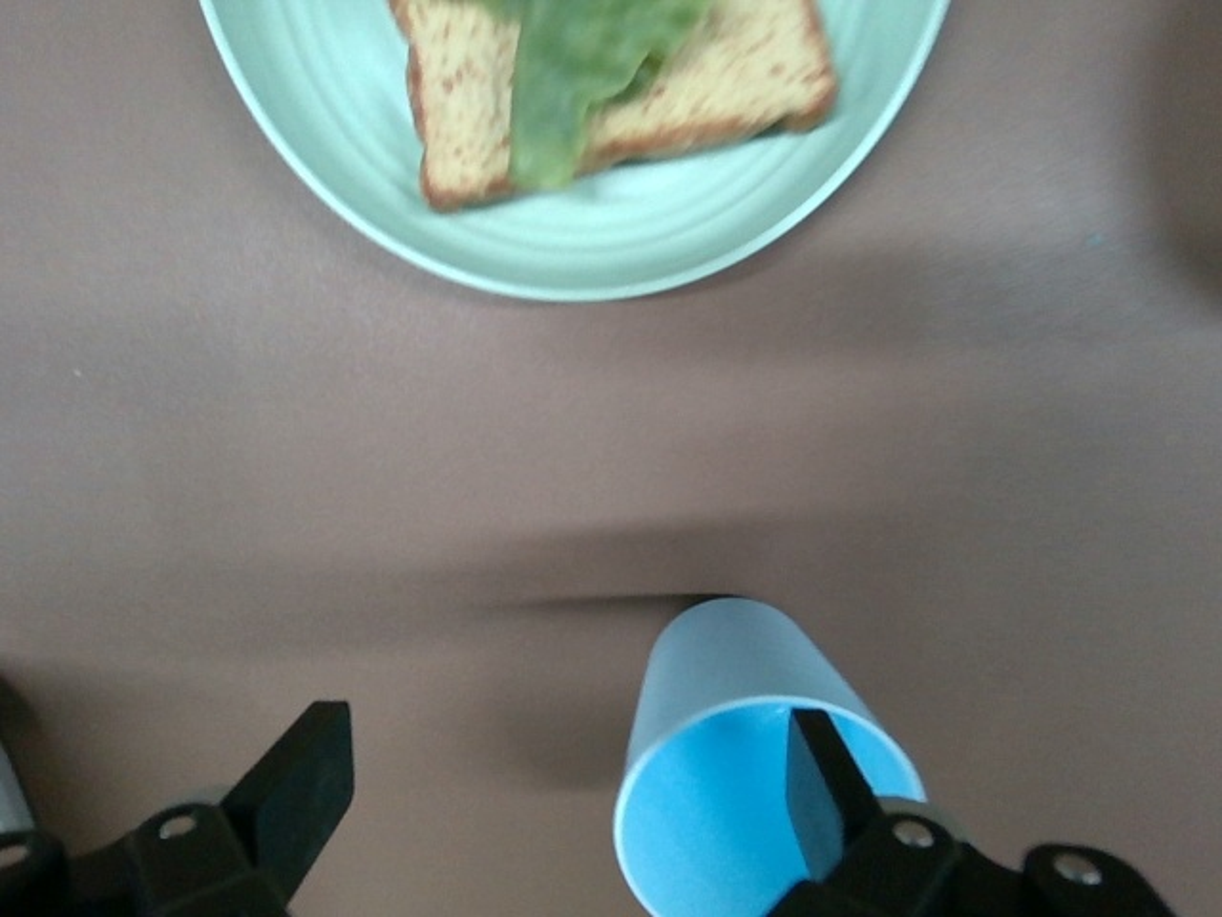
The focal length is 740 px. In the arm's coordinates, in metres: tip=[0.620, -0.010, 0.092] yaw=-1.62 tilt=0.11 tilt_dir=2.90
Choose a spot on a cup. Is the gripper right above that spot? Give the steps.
Cup: at (707, 841)
Where the gripper would land: (592, 592)
Gap right in the image ≈ 0.035 m
Gap up in the image ≈ -0.056 m
Image right, in the arm's axes = (cos(yaw), sin(yaw)) = (cos(-1.62), sin(-1.62)) = (-0.049, -0.999)
Image up, in the arm's axes = (-sin(yaw), cos(yaw)) = (0.999, -0.049)
Move = gap right × image right + gap up × image up = 0.035 × (-0.049, -0.999) + (-0.056) × (0.999, -0.049) = (-0.058, -0.032) m
Goal = tip + move = (0.620, -0.010) + (-0.058, -0.032) = (0.562, -0.042) m
Length of the move = √((-0.058)² + (-0.032)²) = 0.066 m
Lined up (within 0.02 m)? 0.066 ≥ 0.02, so no
